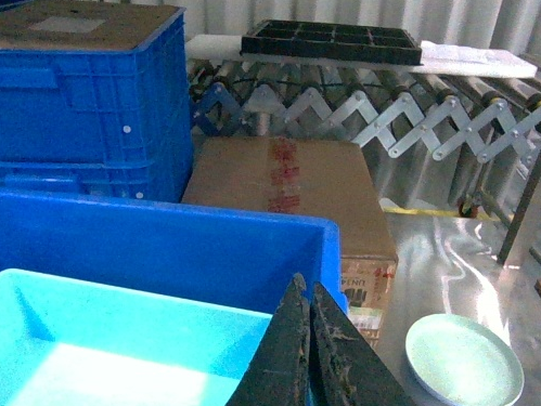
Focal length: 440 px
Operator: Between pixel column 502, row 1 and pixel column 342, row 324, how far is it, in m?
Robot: 1.74
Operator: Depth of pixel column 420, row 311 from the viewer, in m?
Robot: 0.85
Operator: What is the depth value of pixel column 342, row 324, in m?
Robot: 0.08
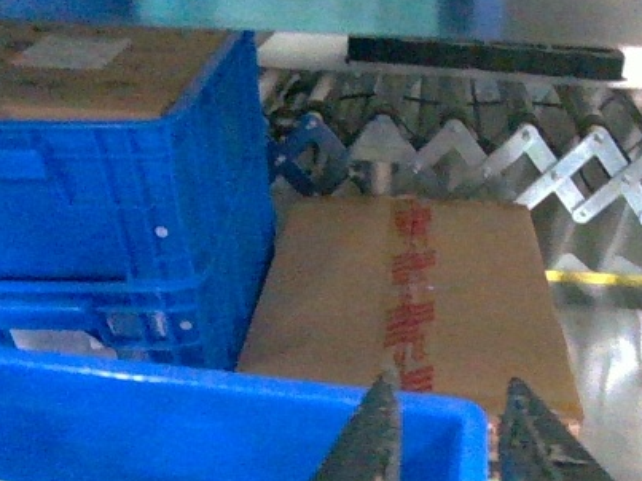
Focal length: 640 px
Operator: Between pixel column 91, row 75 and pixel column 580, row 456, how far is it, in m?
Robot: 0.66
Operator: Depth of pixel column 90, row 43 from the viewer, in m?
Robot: 0.74
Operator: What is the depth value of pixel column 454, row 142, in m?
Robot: 1.00
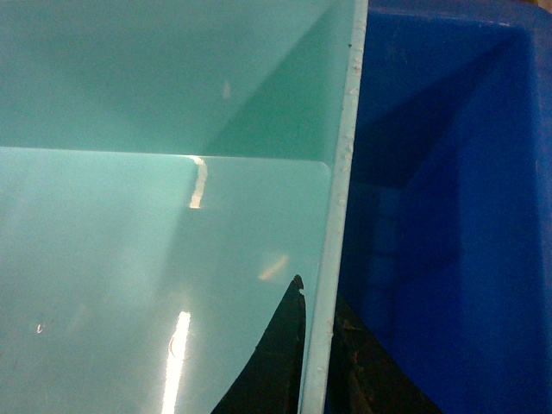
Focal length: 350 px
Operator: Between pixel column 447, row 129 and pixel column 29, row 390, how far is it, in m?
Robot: 0.26
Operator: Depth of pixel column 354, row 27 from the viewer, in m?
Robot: 0.10
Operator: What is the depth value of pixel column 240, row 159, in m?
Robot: 0.19
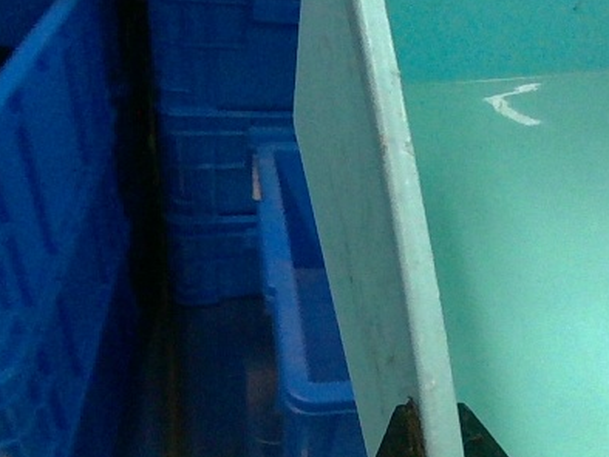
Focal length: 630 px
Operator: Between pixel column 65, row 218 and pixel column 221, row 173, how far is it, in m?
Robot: 0.28
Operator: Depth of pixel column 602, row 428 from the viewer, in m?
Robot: 0.17
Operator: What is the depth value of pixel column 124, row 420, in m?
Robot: 0.80
